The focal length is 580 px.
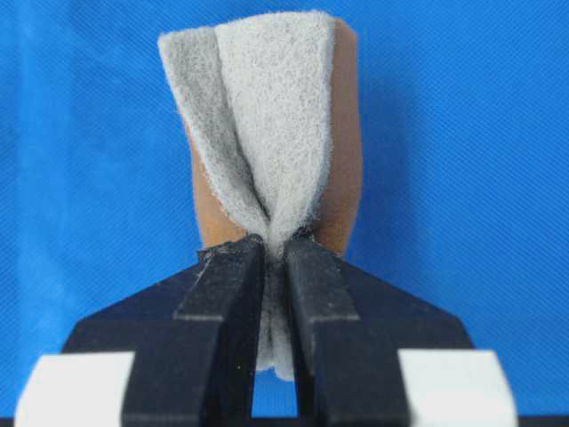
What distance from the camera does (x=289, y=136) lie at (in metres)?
0.157

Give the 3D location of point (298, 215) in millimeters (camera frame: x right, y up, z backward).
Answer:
(5, 2, -153)

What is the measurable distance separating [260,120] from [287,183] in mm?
19

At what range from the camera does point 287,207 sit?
6.07 inches

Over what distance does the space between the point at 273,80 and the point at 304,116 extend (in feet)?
0.044

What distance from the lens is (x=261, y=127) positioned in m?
0.160

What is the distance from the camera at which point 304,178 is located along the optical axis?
0.508 ft

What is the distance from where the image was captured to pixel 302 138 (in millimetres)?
155

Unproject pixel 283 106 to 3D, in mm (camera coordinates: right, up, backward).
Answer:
(1, 31, -157)

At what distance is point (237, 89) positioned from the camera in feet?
0.528

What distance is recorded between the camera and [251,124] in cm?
16.1

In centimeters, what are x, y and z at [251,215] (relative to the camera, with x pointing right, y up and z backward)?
(-0.8, 0.2, -15.7)

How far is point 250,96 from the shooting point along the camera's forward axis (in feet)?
0.524

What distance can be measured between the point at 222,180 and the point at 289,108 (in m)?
0.026

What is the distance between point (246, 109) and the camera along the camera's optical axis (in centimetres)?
16.1
